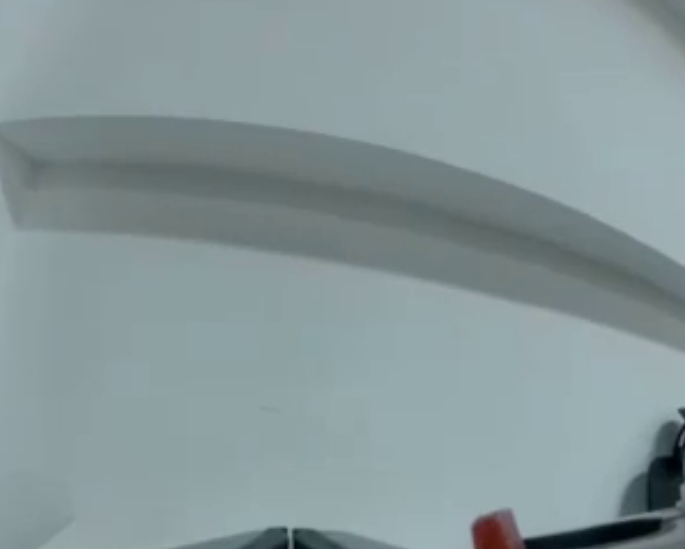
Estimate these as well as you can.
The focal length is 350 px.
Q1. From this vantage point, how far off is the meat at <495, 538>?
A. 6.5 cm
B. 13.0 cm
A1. B.

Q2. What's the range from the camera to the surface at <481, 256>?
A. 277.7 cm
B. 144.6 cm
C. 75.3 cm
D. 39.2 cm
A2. C.

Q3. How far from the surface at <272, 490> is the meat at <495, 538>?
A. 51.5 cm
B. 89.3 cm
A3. A.

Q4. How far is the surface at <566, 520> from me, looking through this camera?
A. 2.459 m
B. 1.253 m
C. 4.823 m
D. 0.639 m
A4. D.

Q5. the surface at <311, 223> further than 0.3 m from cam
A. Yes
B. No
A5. A.

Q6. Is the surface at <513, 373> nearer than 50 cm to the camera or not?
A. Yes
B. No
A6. B.

